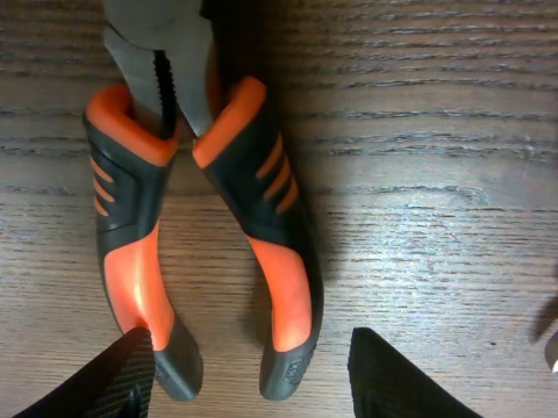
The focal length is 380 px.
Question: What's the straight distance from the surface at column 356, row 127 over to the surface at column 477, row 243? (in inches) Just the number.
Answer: 1.9

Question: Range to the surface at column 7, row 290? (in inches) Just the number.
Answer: 4.2

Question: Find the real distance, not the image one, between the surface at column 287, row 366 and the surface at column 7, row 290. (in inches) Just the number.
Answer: 3.4

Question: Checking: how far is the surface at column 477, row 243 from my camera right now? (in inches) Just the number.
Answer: 4.0

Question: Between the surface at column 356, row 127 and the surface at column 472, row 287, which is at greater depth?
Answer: surface at column 472, row 287

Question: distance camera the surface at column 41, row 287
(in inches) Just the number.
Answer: 4.2

